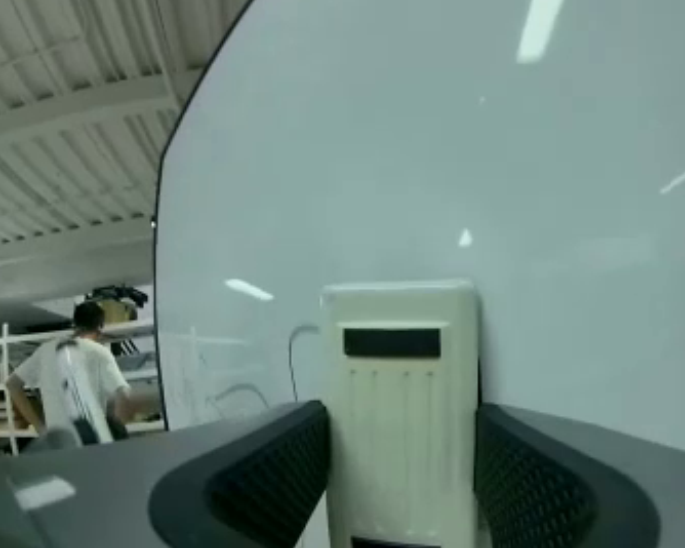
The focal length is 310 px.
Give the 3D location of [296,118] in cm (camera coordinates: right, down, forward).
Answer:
(-3.5, -10.9, 20.6)

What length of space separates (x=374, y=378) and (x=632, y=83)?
12.9 cm

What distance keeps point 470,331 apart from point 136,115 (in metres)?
2.438

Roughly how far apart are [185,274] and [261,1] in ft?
1.118

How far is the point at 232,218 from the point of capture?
0.272 m

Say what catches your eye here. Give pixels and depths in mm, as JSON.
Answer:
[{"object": "eraser", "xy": [400, 429], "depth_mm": 89}, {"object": "board", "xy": [677, 105], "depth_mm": 52}]

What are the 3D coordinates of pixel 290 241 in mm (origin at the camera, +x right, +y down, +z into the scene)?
(-33, -21, 198)

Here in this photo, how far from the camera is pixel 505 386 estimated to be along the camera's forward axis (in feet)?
0.308

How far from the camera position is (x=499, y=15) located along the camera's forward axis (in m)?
0.097

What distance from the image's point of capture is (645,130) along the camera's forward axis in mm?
60

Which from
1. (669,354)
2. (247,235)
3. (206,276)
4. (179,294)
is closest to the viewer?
(669,354)

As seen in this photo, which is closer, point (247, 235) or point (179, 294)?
point (247, 235)

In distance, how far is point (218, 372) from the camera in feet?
0.923

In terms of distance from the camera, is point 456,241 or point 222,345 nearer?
point 456,241

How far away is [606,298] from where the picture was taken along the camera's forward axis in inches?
2.80

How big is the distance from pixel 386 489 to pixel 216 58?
20.54 inches

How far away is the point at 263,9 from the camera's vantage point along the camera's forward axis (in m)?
0.291

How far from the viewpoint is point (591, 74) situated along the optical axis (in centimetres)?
7.2
